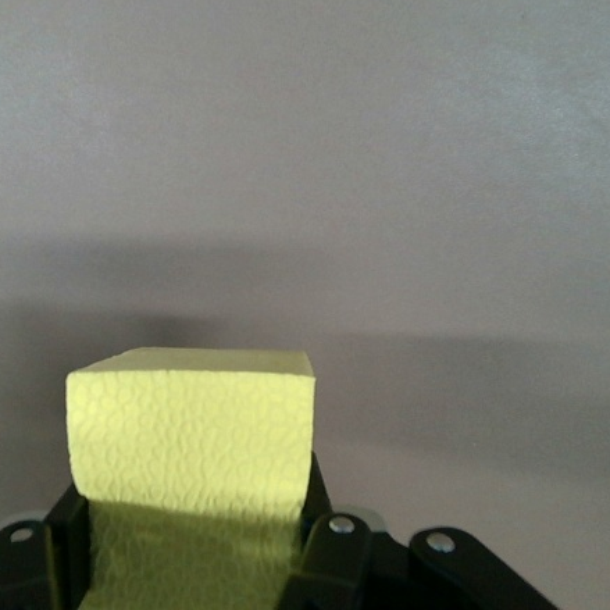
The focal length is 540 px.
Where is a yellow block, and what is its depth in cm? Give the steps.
Location: (189, 439)
Opposite edges: (74, 479), (307, 479)
Size in the image = 307 - 74 = 233 px
Real size ~ 5.4 cm
Distance = focal length * real size / size in the image = 540 * 5.4 / 233 = 12.5 cm
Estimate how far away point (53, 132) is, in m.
0.31
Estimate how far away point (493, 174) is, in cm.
26.3
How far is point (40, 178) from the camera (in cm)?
31.4
